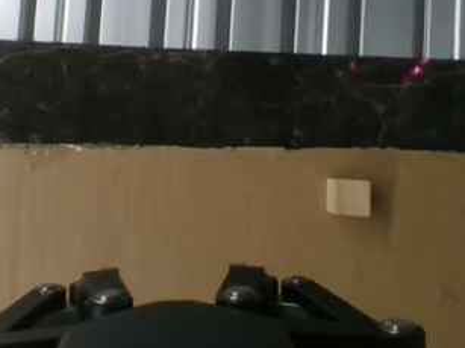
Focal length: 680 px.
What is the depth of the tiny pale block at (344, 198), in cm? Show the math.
Physical size ~ 2.3 cm
Edges: (327, 198), (370, 198)
Size in the image = 370 - 327 = 43 px
Depth = focal length * physical size / size in the image = 680 * 2.3 / 43 = 36.4 cm
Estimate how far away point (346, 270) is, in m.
0.40
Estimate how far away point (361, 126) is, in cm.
41.0
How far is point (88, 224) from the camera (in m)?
0.40
